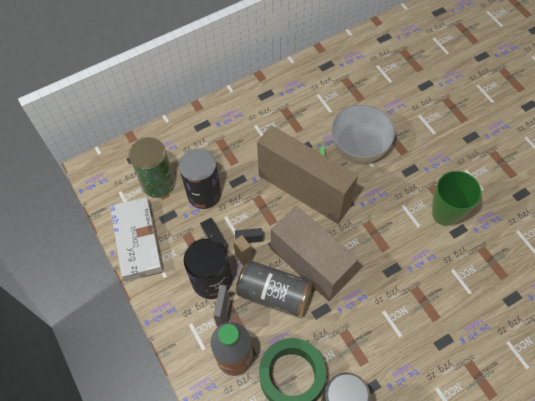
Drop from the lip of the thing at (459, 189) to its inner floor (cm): 9.7
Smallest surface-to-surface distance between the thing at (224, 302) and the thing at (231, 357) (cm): 1.7
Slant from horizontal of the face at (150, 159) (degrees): 1
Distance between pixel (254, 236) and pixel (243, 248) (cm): 6.0
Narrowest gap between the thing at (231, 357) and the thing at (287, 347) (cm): 1.7
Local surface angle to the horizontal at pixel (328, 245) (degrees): 0
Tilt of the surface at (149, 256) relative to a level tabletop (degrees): 0
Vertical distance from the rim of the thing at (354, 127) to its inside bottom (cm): 4.6
